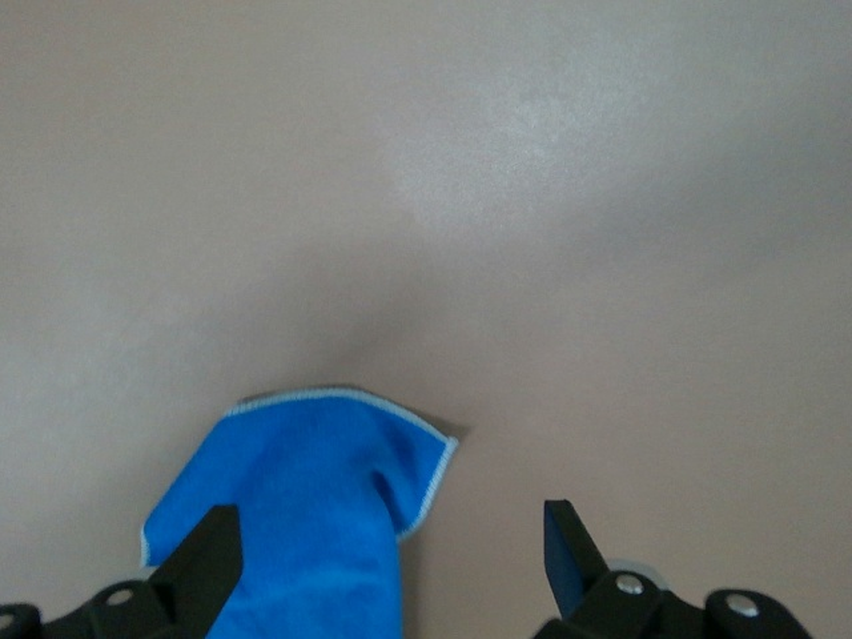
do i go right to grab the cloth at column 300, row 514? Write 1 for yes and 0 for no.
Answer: 0
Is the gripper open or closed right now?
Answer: The gripper is open, with a wide gap between its two fingers.
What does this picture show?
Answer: It shows a robot gripper's black fingers at the bottom of the view, with a bright blue cloth lying on a plain beige-grey surface near the left finger.
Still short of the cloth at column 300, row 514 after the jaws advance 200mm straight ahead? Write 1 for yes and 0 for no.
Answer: 0
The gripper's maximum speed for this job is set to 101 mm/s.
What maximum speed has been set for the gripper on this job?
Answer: The maximum speed is set to 101 mm/s.
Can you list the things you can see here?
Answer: I can see a blue cloth with light stitched edges, two black gripper fingers, and a plain beige-grey surface.
